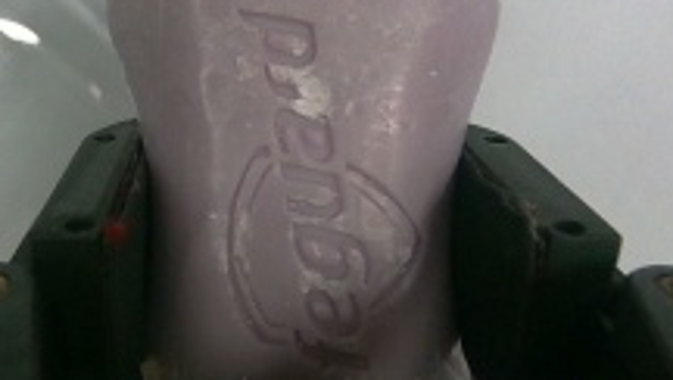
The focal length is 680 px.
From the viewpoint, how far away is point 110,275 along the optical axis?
0.07m

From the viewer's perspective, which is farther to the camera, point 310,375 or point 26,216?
point 26,216

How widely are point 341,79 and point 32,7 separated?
95mm

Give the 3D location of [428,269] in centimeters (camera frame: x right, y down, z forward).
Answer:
(1.0, 0.9, 7.9)

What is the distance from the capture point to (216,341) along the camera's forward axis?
0.07 m

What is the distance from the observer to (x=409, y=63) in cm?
7.3

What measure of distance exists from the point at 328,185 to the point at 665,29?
11.0cm

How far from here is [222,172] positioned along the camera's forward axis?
0.07 meters

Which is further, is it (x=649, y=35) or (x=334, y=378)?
(x=649, y=35)

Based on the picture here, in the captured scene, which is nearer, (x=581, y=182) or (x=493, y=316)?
(x=493, y=316)

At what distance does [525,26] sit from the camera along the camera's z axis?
0.487 ft

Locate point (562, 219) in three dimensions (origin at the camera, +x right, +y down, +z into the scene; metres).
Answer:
(0.022, 0.003, 0.072)

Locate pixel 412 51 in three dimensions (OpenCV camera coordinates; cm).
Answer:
(0.8, -1.5, 7.3)

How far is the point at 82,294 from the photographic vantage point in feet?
0.21

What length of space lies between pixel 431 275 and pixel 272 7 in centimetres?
3.5

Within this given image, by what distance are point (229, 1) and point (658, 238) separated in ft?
0.40

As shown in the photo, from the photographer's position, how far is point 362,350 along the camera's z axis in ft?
0.24

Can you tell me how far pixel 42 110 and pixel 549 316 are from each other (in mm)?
111

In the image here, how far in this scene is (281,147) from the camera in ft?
0.23

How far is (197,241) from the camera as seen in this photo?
0.237 ft
